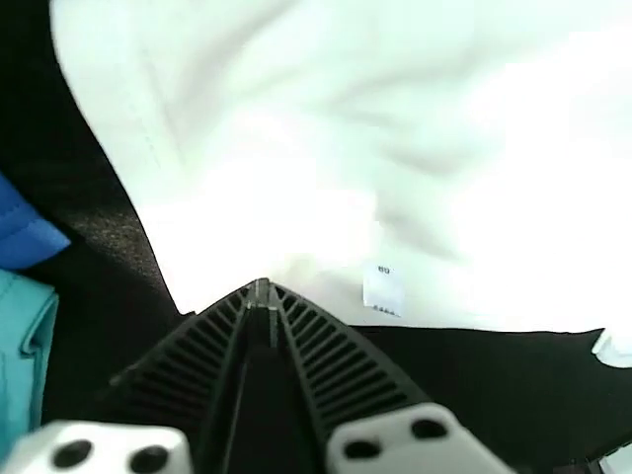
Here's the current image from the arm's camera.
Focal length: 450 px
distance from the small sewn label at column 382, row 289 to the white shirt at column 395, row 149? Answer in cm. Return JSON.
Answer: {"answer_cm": 6.2}
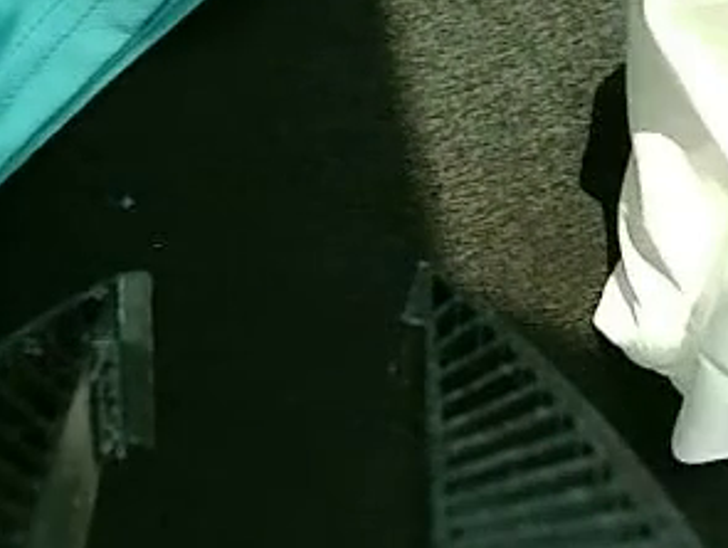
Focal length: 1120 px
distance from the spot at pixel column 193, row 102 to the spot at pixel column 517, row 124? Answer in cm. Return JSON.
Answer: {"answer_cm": 7.6}
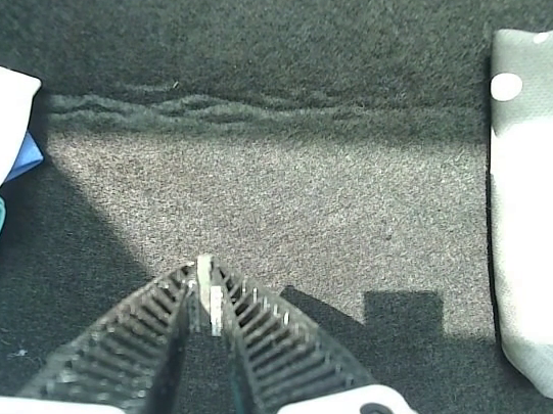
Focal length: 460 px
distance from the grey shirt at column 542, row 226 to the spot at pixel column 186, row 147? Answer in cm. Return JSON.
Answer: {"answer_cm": 15.6}
